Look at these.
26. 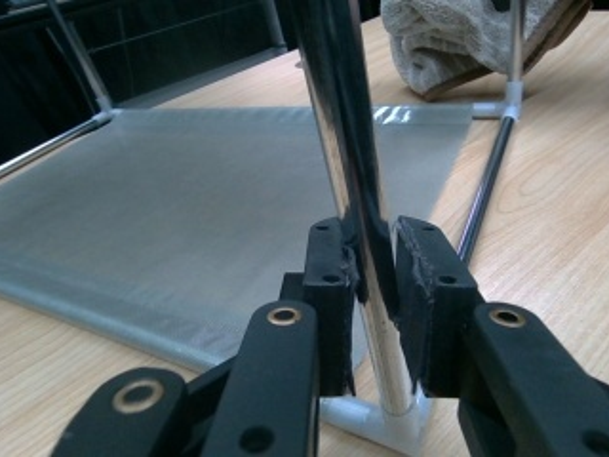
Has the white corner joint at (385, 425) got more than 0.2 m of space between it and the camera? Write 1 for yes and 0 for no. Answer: 0
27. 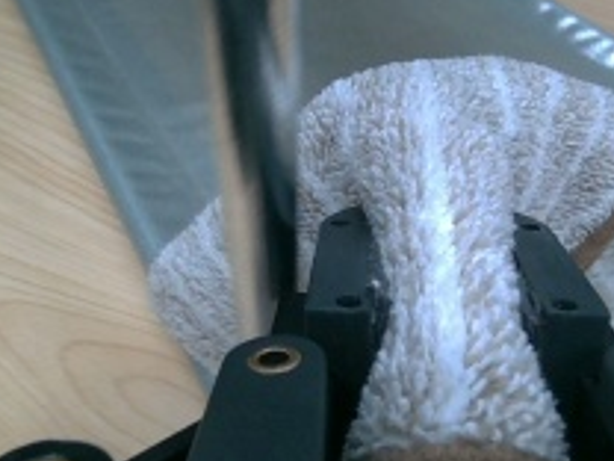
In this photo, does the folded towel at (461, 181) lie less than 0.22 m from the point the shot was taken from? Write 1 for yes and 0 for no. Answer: 1
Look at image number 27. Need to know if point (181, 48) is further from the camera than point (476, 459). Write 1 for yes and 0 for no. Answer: 1
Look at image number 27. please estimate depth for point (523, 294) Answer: 0.086 m.
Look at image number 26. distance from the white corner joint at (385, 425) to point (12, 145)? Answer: 1.742 m.
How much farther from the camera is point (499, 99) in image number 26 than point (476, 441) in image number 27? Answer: 0.267 m.
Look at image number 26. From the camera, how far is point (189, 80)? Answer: 1.763 m.
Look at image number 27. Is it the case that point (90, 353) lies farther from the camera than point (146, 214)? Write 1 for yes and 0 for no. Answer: 0
